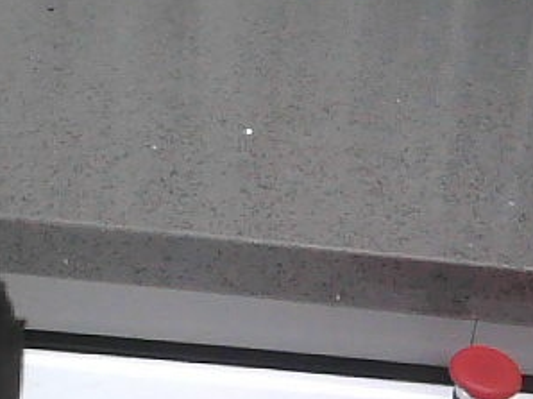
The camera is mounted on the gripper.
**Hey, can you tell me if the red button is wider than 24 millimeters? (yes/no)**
Yes

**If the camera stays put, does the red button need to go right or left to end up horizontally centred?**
Left

